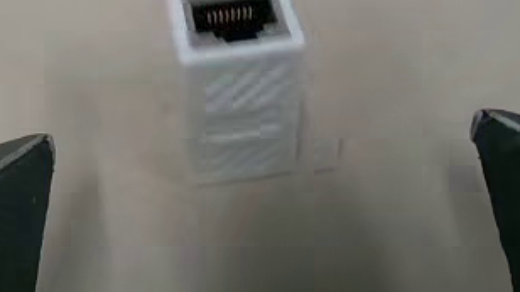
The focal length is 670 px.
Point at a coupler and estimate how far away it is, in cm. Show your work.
Location: (237, 70)
Edges: (186, 88), (302, 71)
Span in pixels = sqrt((302 - 186)**2 + (88 - 71)**2) = 117 px
Real span ~ 1.7 cm
Depth = focal length * real span / span in pixels = 670 * 1.7 / 117 = 9.7 cm
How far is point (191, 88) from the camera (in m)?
0.10
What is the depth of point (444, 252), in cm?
10.7
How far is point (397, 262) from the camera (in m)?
0.11
